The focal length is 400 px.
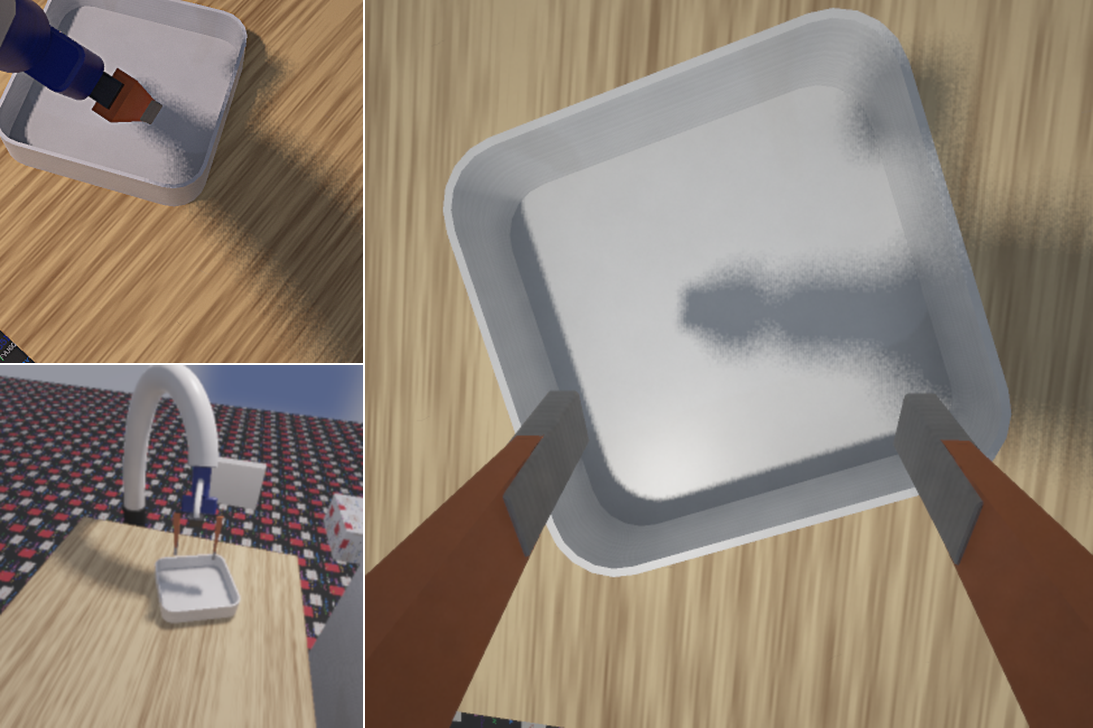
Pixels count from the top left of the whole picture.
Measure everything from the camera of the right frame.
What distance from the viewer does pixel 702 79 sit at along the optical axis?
17.8cm

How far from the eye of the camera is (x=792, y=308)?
0.701 ft

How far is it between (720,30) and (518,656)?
370mm

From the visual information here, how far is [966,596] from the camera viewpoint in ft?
0.72

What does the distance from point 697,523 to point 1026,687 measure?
157mm

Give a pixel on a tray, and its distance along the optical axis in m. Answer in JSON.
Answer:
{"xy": [729, 291], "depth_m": 0.216}

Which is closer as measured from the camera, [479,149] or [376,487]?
[479,149]

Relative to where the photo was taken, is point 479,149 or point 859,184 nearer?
point 479,149

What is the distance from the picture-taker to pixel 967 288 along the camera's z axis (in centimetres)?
16.6

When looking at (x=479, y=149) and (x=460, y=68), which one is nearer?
(x=479, y=149)

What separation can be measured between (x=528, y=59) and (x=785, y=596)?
32.8 centimetres

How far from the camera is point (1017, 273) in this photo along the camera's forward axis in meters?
0.21

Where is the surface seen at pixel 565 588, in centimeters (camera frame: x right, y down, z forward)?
(-9.6, 13.1, 23.4)

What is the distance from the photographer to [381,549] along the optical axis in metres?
0.24

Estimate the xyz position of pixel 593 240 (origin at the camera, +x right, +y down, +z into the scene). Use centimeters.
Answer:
(-7.4, -6.8, 21.9)

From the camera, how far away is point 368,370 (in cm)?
23.6

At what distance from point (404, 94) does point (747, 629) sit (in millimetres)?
358

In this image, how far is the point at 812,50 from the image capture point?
0.593 ft
